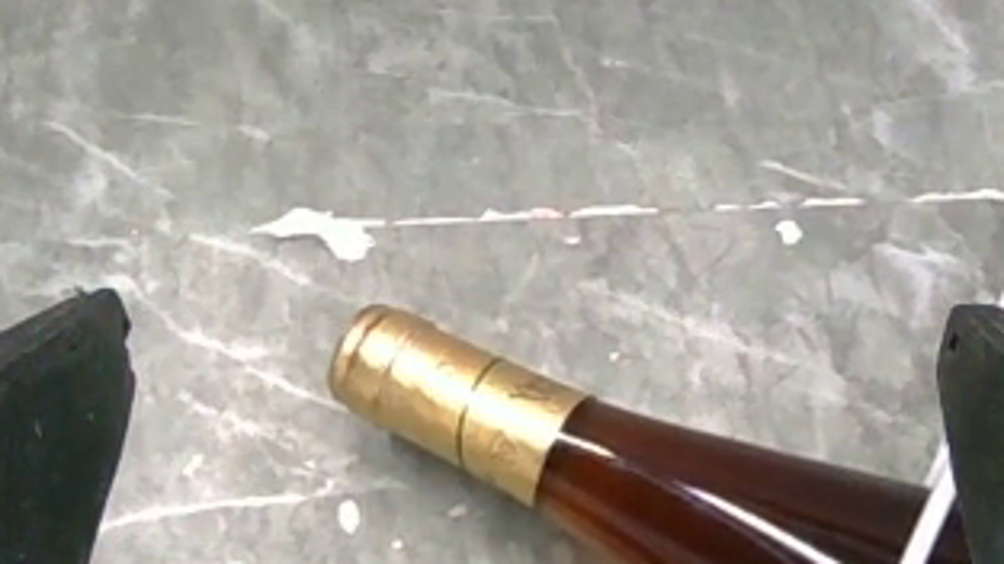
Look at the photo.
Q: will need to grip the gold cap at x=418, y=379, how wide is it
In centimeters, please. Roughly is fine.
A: 3 cm
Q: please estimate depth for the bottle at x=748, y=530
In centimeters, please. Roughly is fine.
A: The depth is 31 cm.
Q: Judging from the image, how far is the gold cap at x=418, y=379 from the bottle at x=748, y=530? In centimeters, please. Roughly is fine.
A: I'd say 9 cm.
